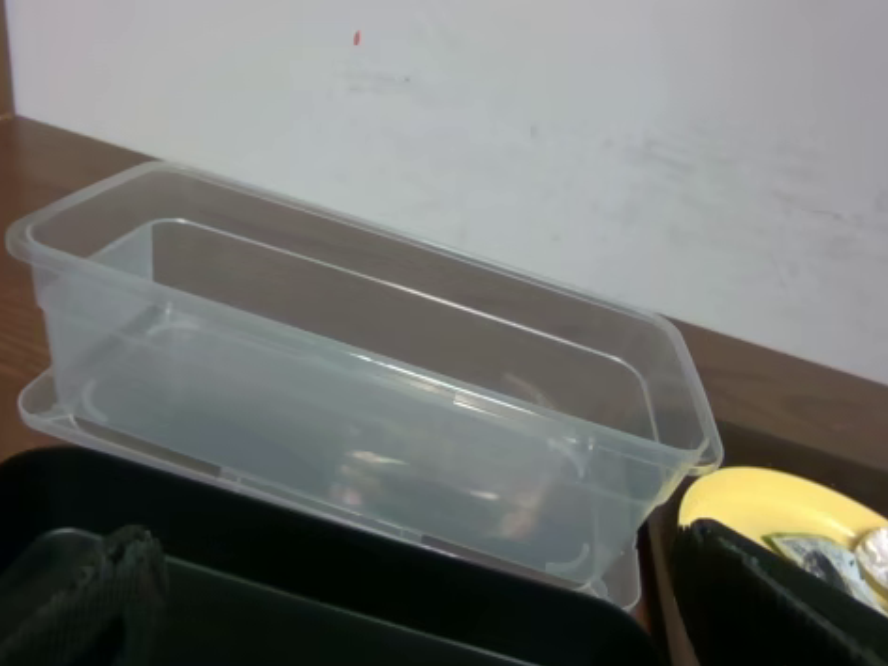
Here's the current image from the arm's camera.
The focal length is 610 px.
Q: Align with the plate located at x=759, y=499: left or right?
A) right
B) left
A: A
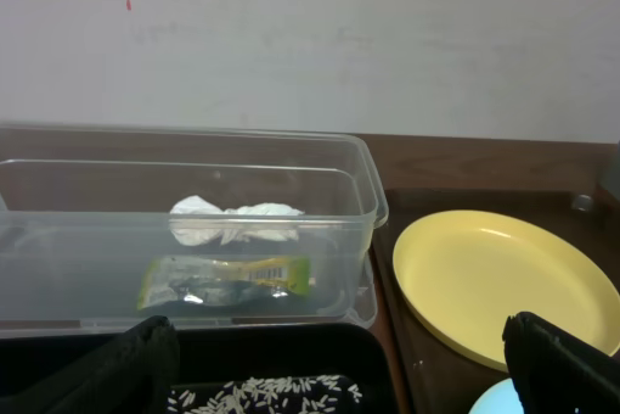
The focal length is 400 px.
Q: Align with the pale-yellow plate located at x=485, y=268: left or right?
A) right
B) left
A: A
